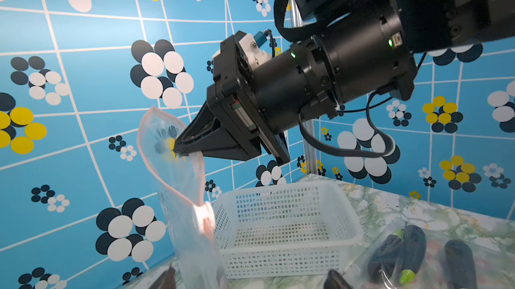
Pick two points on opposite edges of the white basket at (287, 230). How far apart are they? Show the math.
True span ~ 24.9 cm
Opposite edges: (285, 184), (292, 275)
Apparent span = sqrt((292 - 285)**2 + (275 - 184)**2) = 91 px
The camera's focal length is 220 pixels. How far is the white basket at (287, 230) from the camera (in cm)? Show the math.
Depth = focal length * true span / apparent span = 220 * 24.9 / 91 = 60.2 cm
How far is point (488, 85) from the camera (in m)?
0.550
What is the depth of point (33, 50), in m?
0.450
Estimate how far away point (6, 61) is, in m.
0.428
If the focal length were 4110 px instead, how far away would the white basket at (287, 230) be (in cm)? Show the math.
Depth = focal length * true span / apparent span = 4110 * 24.9 / 91 = 1124.6 cm
